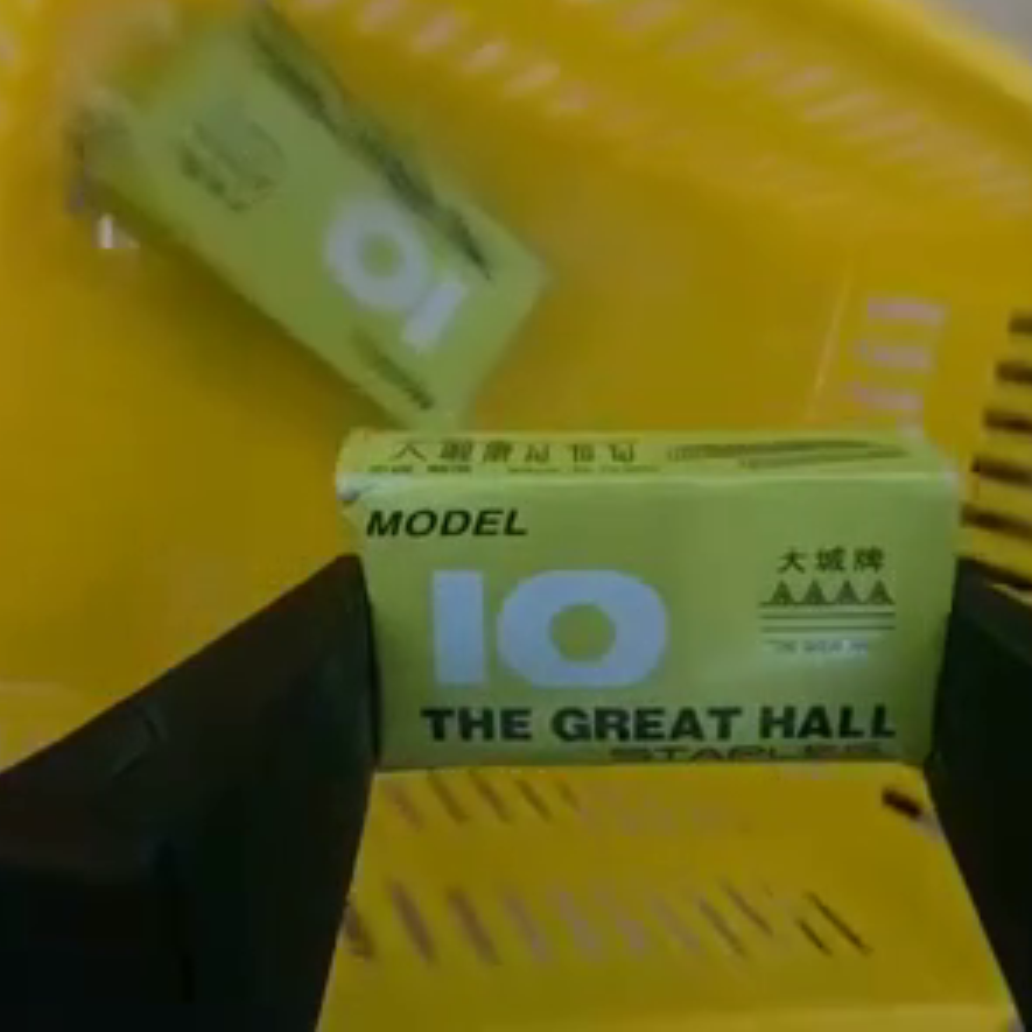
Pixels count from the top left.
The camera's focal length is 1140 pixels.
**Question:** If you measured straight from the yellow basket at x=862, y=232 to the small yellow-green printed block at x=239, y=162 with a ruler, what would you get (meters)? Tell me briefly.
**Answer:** 0.100 meters

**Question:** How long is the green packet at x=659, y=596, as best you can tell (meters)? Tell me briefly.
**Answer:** 0.048 meters end to end.

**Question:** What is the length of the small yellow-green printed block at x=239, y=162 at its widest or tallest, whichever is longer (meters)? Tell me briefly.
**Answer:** I make the small yellow-green printed block at x=239, y=162 about 0.052 meters.

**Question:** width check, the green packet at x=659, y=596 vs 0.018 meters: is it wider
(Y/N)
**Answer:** Y

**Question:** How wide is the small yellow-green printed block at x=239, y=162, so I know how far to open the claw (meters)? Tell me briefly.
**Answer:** I'd say 0.024 meters.

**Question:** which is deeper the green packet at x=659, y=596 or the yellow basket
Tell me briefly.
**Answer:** The yellow basket is further away.

